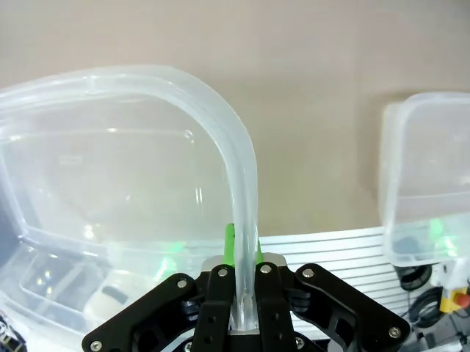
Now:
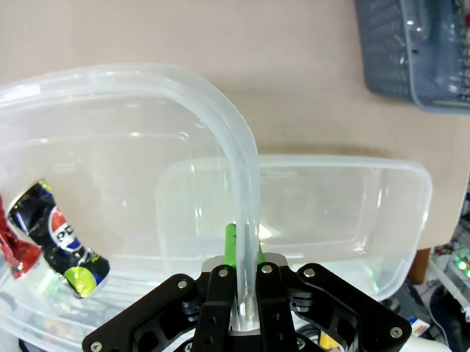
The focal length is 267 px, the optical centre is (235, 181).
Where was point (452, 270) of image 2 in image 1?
out of view
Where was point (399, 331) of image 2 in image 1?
on the gripper
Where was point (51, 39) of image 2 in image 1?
out of view
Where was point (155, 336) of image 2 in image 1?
on the gripper
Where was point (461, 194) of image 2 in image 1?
out of view
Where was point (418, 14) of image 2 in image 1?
out of view
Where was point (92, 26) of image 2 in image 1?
out of view
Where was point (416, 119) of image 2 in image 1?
out of view
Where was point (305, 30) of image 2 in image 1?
out of view
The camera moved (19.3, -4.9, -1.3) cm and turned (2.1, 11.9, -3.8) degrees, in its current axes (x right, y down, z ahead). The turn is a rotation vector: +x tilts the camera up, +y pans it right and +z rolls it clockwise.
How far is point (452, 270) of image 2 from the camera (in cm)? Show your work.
Match in image 1: out of view, so can't triangulate
Depth by eye ≈ 146.5 cm
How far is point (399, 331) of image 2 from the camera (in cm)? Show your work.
Match in image 1: it moves with the camera, so can't triangulate
Depth by eye ≈ 6.7 cm
